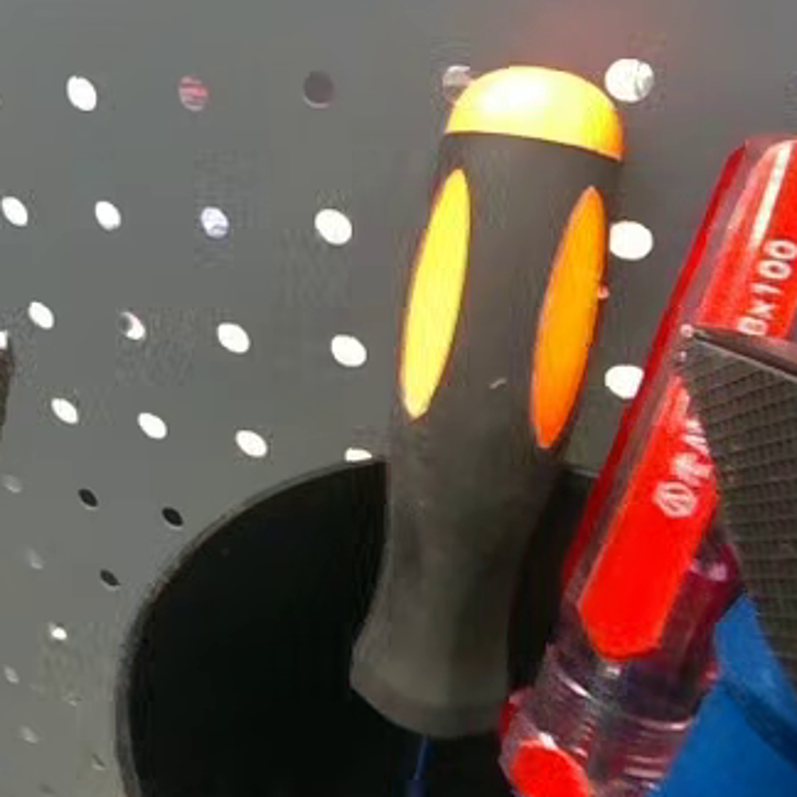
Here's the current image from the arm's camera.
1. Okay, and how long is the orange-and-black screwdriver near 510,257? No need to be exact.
Estimated 10 cm.
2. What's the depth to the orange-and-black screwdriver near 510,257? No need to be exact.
Its depth is about 13 cm.
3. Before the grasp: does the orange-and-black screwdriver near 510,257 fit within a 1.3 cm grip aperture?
nope
